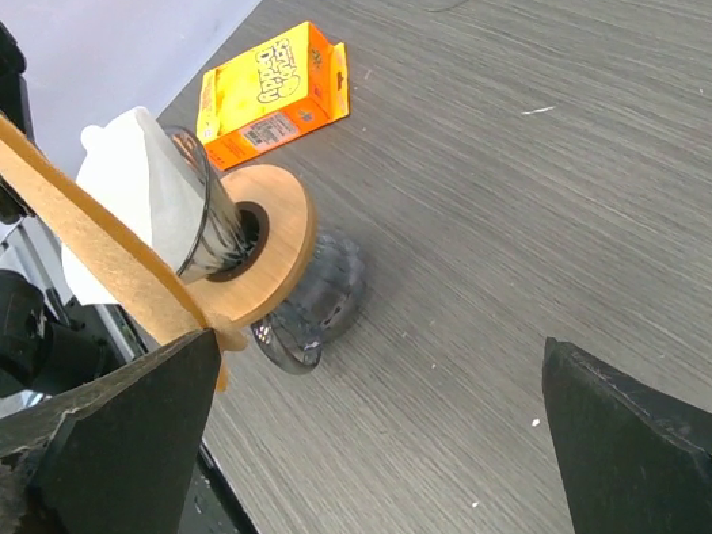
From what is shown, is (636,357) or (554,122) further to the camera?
(554,122)

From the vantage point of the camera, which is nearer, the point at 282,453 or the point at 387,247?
the point at 282,453

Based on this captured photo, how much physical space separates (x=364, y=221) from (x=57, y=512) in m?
0.421

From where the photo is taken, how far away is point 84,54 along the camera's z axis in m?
0.714

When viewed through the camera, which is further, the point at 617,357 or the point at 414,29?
the point at 414,29

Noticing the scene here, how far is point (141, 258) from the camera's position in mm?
126

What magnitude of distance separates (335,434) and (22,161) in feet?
1.097

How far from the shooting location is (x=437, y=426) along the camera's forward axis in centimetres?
38.4

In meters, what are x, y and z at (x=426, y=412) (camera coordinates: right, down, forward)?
(0.048, 0.099, 0.392)

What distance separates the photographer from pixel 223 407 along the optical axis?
0.482m

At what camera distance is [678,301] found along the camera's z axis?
1.116 feet

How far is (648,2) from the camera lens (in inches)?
17.43

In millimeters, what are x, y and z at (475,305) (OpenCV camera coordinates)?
(84, 27, 408)

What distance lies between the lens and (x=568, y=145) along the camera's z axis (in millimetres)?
425

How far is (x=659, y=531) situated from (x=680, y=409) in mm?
20

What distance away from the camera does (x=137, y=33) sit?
29.06 inches

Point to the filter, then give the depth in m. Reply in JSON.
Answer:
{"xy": [128, 179], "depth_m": 0.310}

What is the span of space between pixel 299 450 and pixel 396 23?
0.413 m
